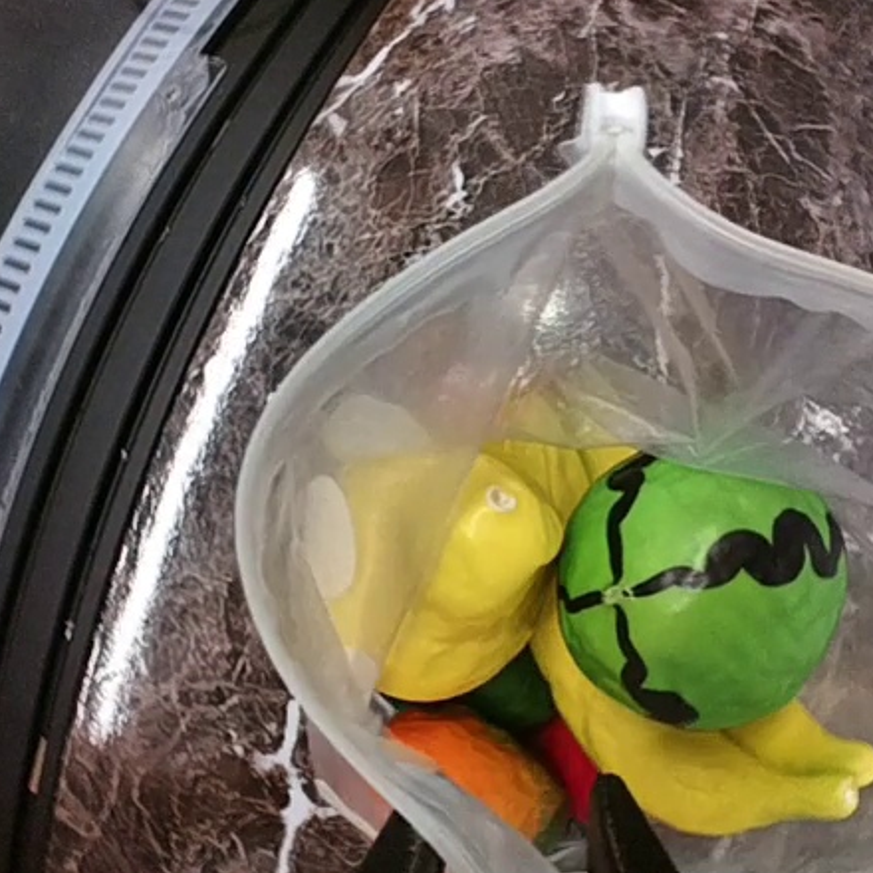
Q: How far past the fingertips, in the pointing direction, is the green round plastic toy at [717, 651]? Report lengths in millimetres.
A: 67
Q: L/R offset to the green round plastic toy at [717, 651] from the tips? Report lengths in millimetres. Use signs: + is right.
A: +52
